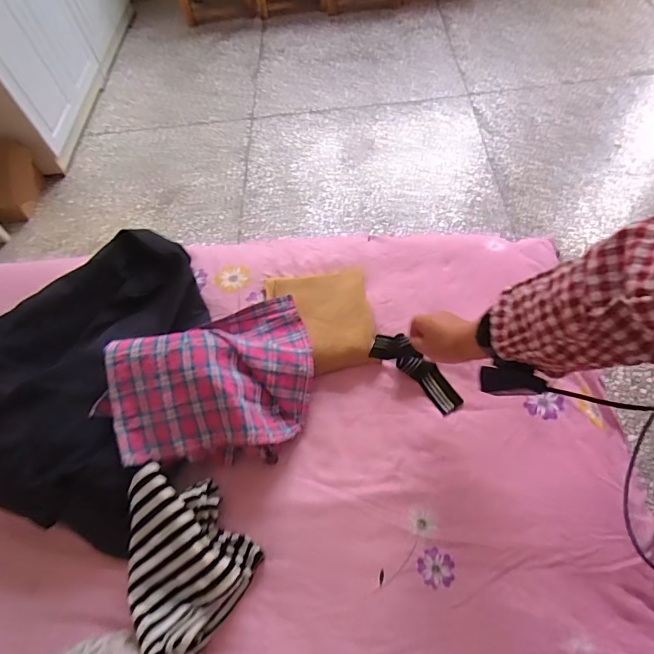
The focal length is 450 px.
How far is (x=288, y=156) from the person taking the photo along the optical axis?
177.1cm

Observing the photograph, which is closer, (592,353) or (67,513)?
(592,353)

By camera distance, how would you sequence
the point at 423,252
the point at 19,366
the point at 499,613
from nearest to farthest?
1. the point at 499,613
2. the point at 19,366
3. the point at 423,252

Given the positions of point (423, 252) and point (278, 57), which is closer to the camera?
point (423, 252)

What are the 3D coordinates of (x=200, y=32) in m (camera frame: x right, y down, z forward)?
(-0.631, -1.465, 2.200)

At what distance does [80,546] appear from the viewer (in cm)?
64.0

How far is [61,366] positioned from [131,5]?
7.747 feet

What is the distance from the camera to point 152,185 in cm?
176.1

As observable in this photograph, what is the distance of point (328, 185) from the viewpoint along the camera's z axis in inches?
66.42

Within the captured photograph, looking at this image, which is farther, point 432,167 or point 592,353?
point 432,167

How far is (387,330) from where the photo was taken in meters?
0.77

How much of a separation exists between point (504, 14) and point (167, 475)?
7.898 ft

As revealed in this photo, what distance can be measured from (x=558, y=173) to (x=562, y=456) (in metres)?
1.29

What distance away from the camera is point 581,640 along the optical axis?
1.795 feet

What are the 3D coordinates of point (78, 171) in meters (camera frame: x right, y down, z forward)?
(-1.013, -0.635, 1.809)

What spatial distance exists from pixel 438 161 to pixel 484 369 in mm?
1371

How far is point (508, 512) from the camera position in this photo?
0.61m

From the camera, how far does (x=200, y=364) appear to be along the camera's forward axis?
25.46 inches

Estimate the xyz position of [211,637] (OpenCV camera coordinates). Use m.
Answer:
(-0.144, 0.386, 0.570)

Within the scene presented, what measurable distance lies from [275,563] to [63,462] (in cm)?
31.7

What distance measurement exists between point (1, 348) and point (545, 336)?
752 mm

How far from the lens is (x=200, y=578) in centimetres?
57.9

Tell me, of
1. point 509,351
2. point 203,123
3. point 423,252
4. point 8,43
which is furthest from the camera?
point 203,123
